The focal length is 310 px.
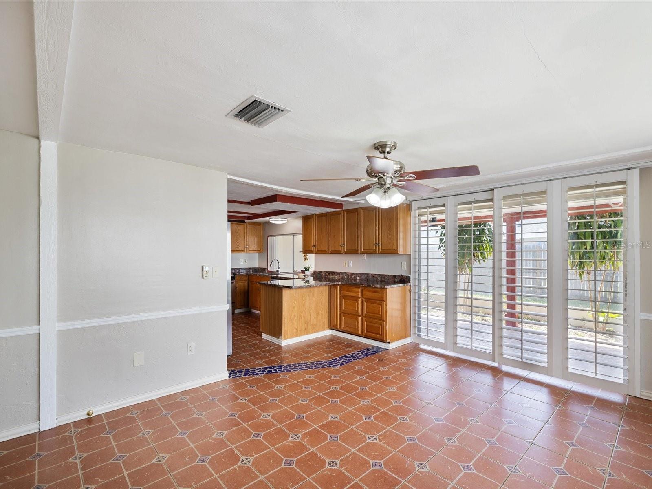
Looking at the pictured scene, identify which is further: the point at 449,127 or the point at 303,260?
the point at 303,260

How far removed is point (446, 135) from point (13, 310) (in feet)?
11.9

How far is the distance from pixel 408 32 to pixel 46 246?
9.92 feet

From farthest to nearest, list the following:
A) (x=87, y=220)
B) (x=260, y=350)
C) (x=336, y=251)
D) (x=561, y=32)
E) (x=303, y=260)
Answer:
(x=303, y=260) → (x=336, y=251) → (x=260, y=350) → (x=87, y=220) → (x=561, y=32)

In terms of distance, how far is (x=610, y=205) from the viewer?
10.6 feet

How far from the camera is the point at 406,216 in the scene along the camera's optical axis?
497cm

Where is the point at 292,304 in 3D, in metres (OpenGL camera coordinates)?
(-0.54, -0.95, -5.02)

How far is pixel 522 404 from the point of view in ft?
9.90

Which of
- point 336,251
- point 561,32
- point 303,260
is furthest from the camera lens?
point 303,260

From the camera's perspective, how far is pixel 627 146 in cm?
275

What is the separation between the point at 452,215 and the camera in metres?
4.46

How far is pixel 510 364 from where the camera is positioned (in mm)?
3883

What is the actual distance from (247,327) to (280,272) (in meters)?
1.89

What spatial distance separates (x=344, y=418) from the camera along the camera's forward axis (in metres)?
2.72

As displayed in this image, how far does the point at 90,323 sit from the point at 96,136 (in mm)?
1594

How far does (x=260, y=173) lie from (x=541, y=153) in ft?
9.41

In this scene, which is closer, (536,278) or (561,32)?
(561,32)

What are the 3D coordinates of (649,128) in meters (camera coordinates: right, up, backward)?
(2.41, 0.87, -2.35)

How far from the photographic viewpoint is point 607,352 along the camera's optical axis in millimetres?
3203

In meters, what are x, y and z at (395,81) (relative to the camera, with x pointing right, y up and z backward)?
(0.38, 0.89, -1.72)

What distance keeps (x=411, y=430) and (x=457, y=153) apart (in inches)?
96.7

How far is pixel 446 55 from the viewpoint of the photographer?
1509mm

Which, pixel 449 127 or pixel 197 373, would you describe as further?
pixel 197 373
